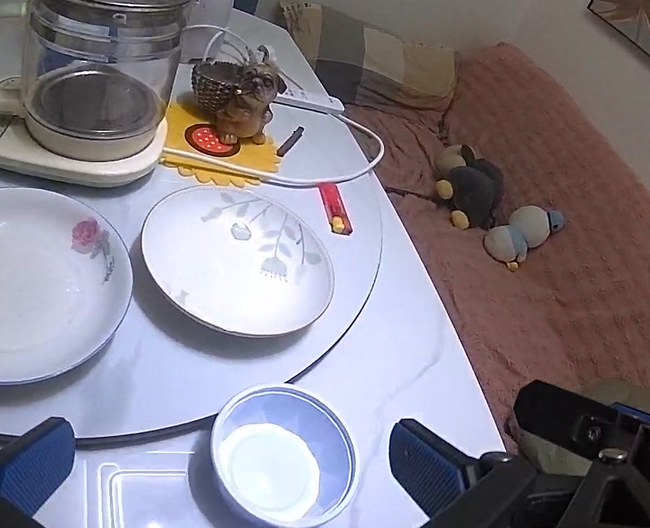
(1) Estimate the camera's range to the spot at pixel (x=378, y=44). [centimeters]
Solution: About 178.9 cm.
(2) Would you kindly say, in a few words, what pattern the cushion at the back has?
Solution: Large checks or colour blocks
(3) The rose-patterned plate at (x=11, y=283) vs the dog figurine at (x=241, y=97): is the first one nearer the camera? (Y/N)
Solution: Y.
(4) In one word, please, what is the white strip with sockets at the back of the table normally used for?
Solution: Power
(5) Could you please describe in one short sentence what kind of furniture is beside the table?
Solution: There is a couch or bed with a pinkish-brown textured cover beside the table.
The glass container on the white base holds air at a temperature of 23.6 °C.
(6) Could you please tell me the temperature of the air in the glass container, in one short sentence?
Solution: The air in the glass container is at 23.6 °C.
